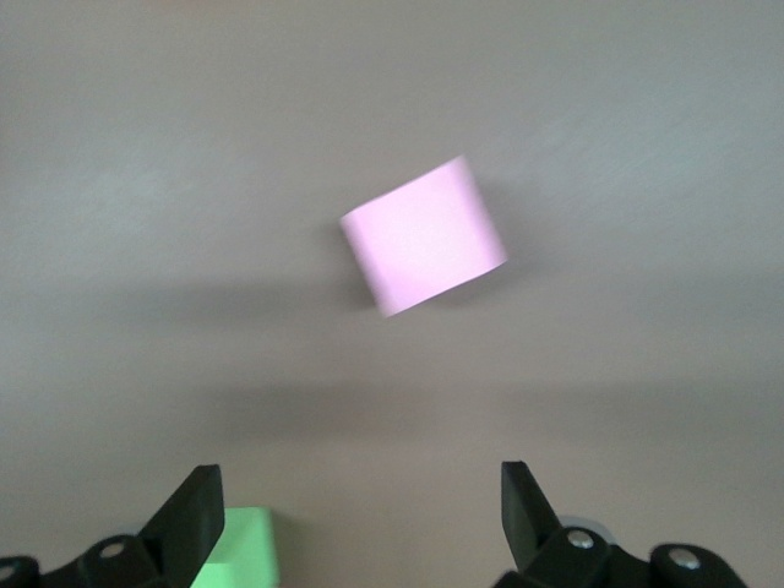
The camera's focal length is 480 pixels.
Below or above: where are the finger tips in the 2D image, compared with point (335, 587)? In the 2D image, the finger tips are above point (335, 587).
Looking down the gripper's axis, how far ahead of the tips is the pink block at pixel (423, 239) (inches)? Roughly 3.4 in ahead of the tips.
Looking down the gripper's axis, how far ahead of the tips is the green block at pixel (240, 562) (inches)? Roughly 4.1 in ahead of the tips.
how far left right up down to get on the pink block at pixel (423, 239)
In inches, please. Go 1.0 in to the right and 3.1 in up.
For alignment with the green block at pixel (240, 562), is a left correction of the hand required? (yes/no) Yes
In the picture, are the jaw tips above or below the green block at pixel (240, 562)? In the picture, the jaw tips are above the green block at pixel (240, 562).
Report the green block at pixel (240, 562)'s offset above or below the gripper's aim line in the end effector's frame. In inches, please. It's 4.4 in down.
